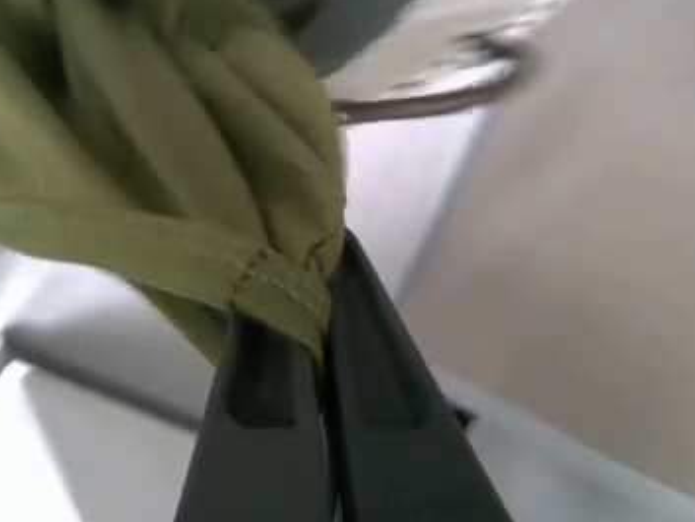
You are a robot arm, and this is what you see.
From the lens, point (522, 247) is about 0.999 meters away.
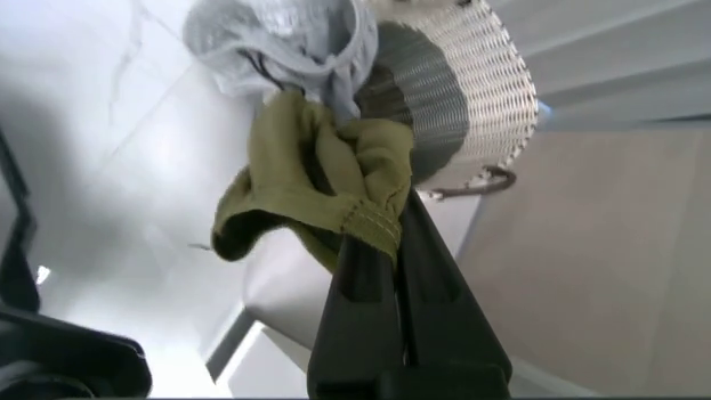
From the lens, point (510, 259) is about 1.109 meters away.
